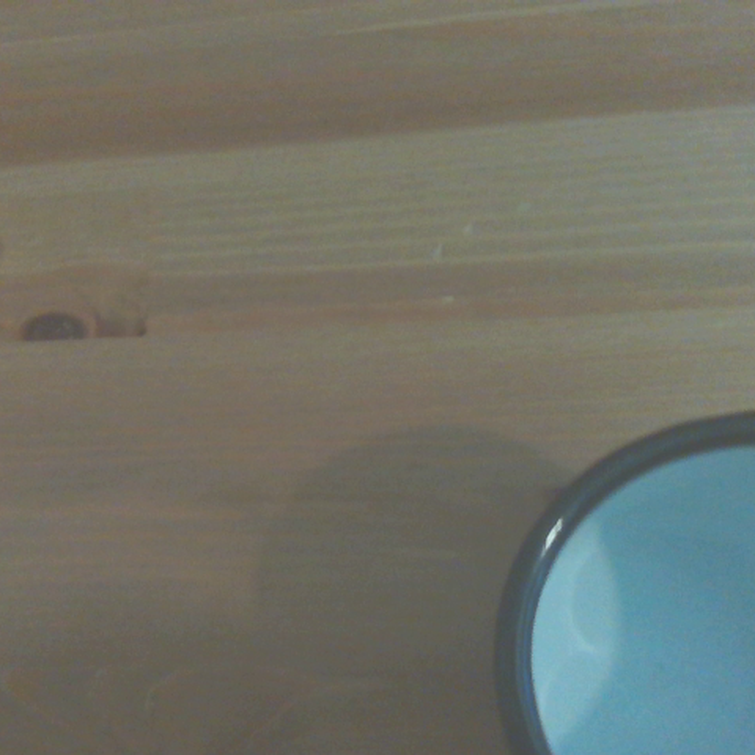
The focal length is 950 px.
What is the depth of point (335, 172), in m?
0.269
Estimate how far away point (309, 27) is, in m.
0.282
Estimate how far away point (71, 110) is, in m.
0.287
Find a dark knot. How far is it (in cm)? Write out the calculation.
Location: (55, 326)
Opposite edges: (22, 326), (85, 326)
Size in pixels = 85 - 22 = 63 px
True size ≈ 1.8 cm
Depth = focal length * true size / size in pixels = 950 * 1.8 / 63 = 27.1 cm
